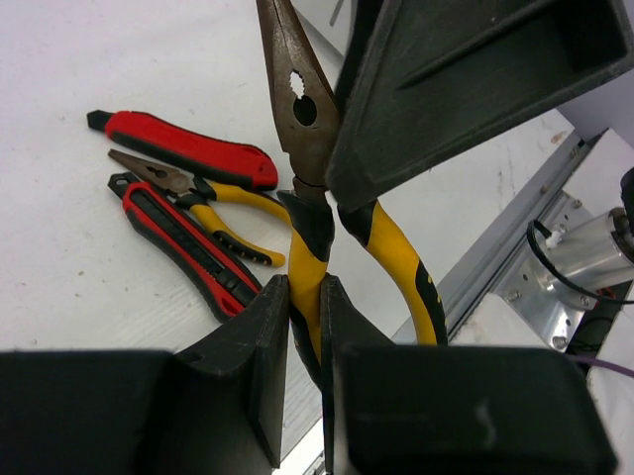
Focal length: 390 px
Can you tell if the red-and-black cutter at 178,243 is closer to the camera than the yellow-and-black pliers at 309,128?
no
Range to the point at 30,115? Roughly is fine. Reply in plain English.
Close to 29 cm.
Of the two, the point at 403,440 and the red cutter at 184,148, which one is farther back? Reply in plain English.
The red cutter at 184,148, by depth.
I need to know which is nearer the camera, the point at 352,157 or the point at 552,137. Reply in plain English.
The point at 352,157 sits closer.
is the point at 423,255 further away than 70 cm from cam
no
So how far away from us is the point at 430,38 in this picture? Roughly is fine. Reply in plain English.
Looks like 10 cm.
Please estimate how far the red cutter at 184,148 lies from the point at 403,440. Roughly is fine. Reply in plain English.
Best guess: 31 cm.
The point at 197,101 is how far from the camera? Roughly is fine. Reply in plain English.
Its depth is about 35 cm.
